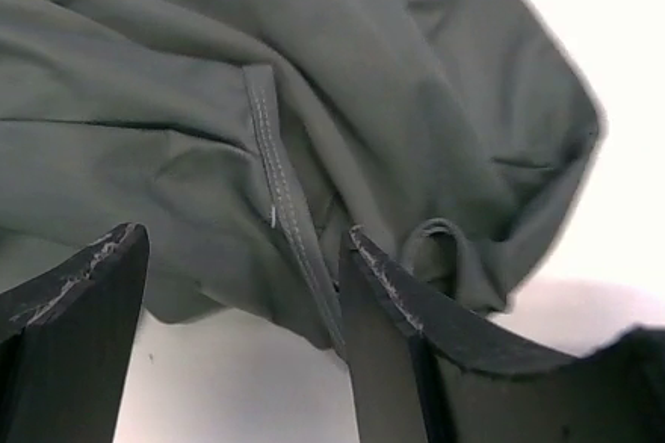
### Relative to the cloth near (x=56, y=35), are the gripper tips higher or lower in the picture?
Lower.

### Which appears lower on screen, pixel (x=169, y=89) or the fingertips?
The fingertips.

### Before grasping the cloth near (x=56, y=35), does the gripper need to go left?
Yes.

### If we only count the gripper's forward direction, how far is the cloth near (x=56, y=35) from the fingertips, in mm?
98

